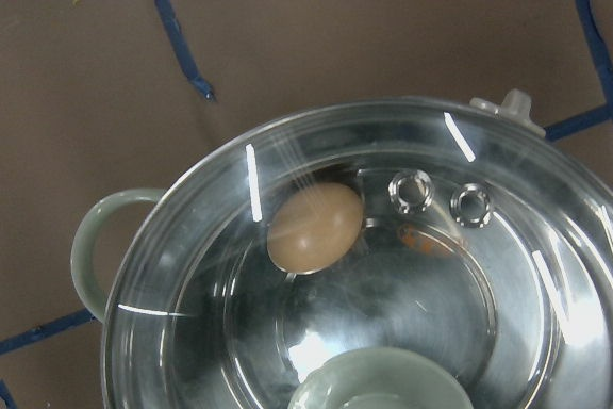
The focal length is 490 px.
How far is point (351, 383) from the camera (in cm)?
21.2
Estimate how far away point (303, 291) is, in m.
0.303
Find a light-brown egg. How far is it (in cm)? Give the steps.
Position in the image: (315, 228)
Edge pixels: (269, 228), (360, 228)
Size in the image = 360 - 269 = 91 px
Actual size ≈ 4.9 cm
Depth = focal length · actual size / size in the image = 490 · 4.9 / 91 = 26.4 cm
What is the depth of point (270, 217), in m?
0.252
